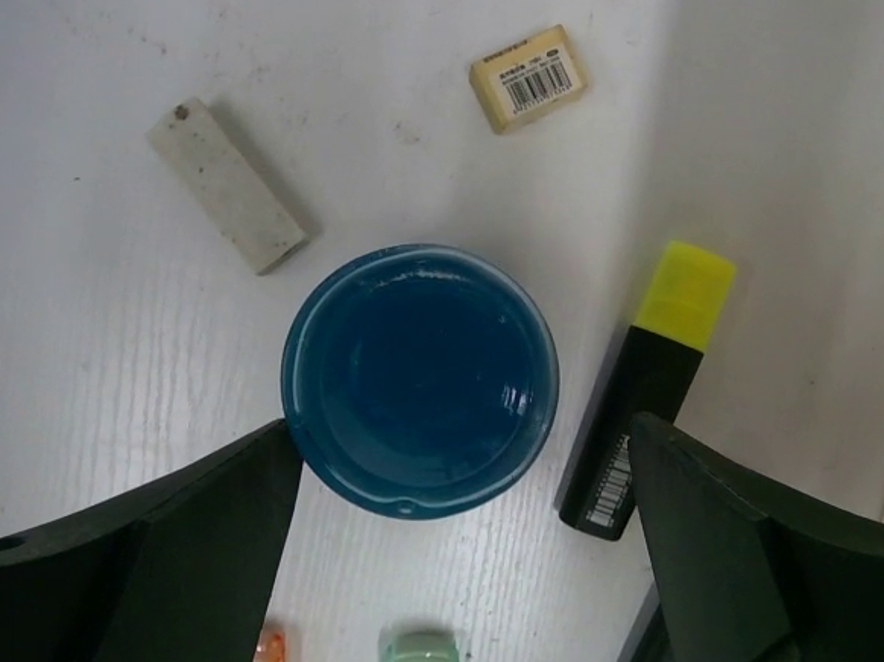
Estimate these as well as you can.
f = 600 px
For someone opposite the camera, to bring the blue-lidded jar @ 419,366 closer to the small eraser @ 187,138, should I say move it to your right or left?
right

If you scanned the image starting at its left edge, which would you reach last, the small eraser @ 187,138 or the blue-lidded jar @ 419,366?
the blue-lidded jar

